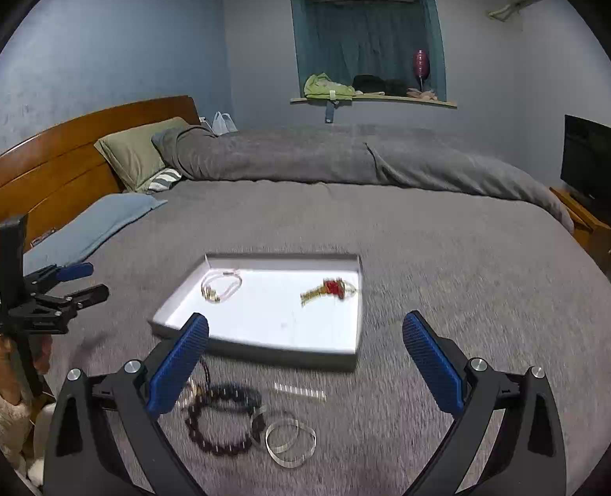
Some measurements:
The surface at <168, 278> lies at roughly 434 mm from the camera.
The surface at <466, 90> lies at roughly 1527 mm from the camera.
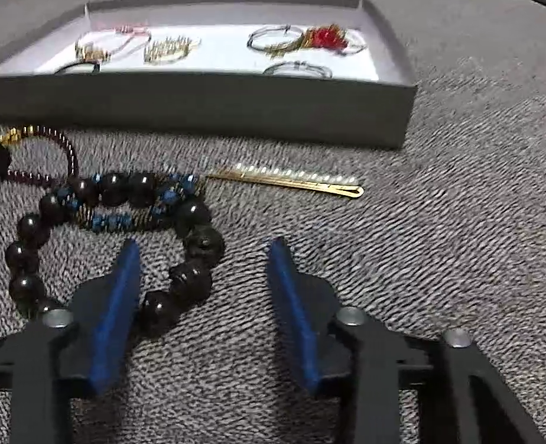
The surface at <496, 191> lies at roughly 154 mm from the camera.
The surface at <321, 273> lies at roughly 128 mm from the camera.
